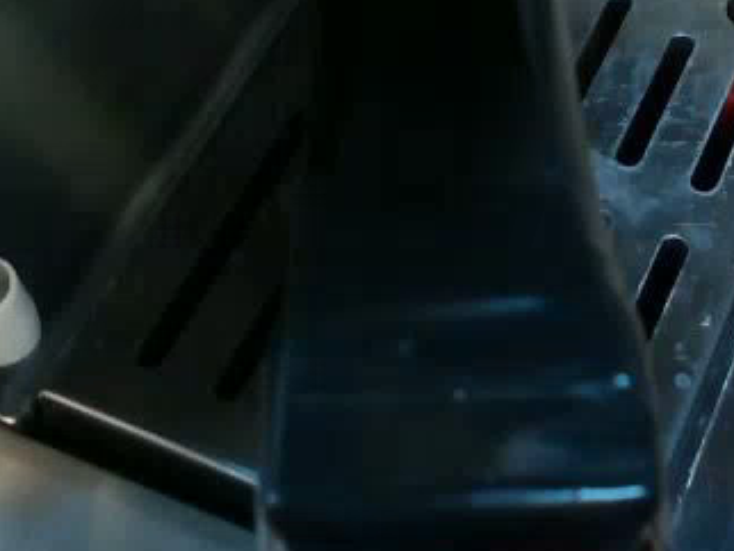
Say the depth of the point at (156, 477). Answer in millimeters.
245 mm
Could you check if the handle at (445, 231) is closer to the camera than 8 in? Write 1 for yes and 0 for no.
1
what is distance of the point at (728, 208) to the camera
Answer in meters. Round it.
0.27 m
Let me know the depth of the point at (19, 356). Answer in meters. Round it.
0.23 m
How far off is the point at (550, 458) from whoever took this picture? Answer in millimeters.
84 mm
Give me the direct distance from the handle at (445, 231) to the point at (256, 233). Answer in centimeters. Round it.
18 cm
